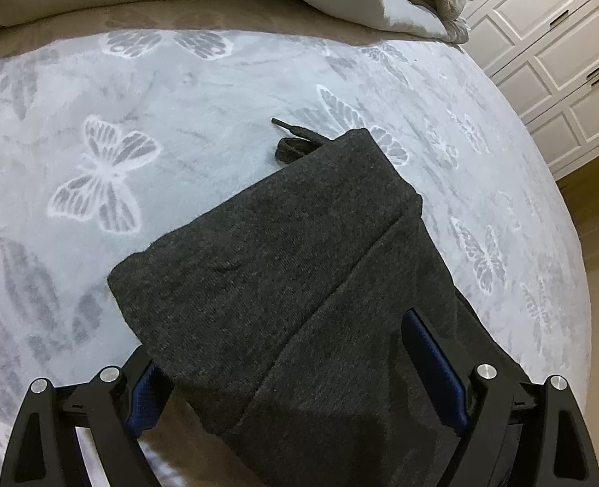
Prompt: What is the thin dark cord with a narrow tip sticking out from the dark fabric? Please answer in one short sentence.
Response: It looks like the garment's drawstring.

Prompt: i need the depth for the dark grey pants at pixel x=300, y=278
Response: Approx. 106 mm.

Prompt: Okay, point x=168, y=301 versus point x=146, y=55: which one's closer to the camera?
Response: Point x=168, y=301.

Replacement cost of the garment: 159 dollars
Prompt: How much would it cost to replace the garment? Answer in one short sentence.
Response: Replacing the garment would cost 159 dollars.

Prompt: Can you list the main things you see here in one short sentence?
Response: I see a dark grey garment with a drawstring, a bed with a butterfly-patterned sheet, white panelled furniture and two black gripper jaws.

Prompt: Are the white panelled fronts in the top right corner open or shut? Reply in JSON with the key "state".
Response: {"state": "shut"}

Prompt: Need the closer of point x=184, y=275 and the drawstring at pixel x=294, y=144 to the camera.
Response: Point x=184, y=275.

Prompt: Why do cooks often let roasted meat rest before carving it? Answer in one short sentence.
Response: Resting helps the meat hold on to its juices when it is cut.

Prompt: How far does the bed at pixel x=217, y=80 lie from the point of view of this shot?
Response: Approx. 173 mm.

